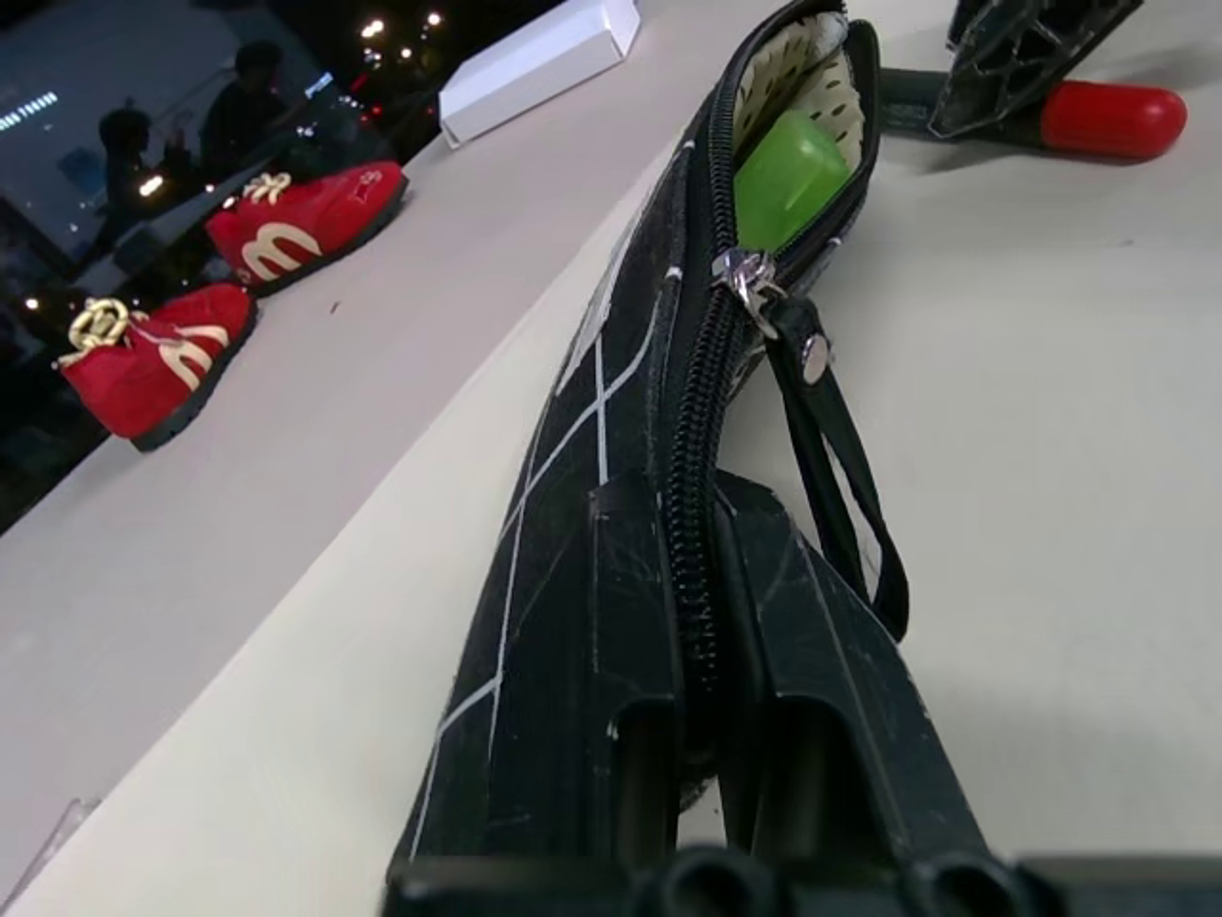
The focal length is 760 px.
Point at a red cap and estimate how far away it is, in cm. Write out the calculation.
Position in the image: (1096, 119)
Opposite edges: (1110, 155), (1117, 87)
Size in the image = √((1117 - 1110)² + (155 - 87)²) = 68 px
True size ≈ 1.8 cm
Distance from the camera = focal length · true size / size in the image = 760 · 1.8 / 68 = 20.1 cm
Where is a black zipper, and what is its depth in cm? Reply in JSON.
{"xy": [718, 344], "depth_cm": 10.0}
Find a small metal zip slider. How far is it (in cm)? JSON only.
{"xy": [749, 272], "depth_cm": 10.7}
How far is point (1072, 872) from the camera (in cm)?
5.0
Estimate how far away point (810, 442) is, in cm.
12.8
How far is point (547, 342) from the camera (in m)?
0.295
